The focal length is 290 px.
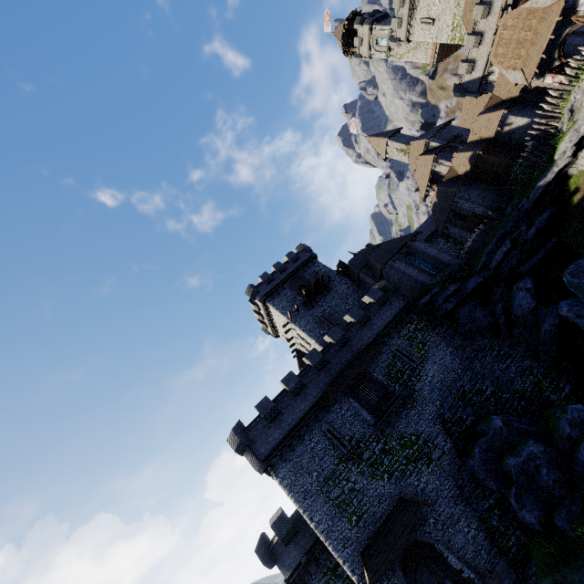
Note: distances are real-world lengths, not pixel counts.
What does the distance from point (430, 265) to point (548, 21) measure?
22.0m

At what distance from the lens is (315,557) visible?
2241 centimetres

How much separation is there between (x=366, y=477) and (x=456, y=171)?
35161 mm

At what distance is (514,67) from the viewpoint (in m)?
28.0

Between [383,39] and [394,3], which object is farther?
[383,39]

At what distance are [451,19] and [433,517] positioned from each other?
2503 inches

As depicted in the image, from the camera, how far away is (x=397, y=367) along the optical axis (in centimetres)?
2561

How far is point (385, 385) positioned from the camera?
24906 mm

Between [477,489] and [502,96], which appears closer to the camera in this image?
[477,489]

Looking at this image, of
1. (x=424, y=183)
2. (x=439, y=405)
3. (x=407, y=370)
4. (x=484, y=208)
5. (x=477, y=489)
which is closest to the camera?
(x=477, y=489)

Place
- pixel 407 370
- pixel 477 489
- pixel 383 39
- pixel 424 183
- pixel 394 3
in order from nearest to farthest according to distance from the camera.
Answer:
pixel 477 489 < pixel 407 370 < pixel 424 183 < pixel 394 3 < pixel 383 39

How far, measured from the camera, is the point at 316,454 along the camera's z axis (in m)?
22.5

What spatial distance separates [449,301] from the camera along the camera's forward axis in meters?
27.2

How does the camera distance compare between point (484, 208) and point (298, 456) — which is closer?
point (298, 456)

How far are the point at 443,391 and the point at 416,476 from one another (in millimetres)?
6893

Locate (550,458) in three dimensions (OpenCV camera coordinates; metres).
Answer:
(15.24, 9.81, 17.20)

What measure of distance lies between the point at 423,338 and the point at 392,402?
6.96 metres

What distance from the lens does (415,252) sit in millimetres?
32812

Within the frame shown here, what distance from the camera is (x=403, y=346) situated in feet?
87.5

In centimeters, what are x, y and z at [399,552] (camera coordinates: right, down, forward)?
(678, 1648, 1847)

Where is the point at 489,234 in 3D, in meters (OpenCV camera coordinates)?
(19.24, -5.55, 28.44)

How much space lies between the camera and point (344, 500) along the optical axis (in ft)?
67.4

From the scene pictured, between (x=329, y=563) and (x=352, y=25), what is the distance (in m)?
86.1
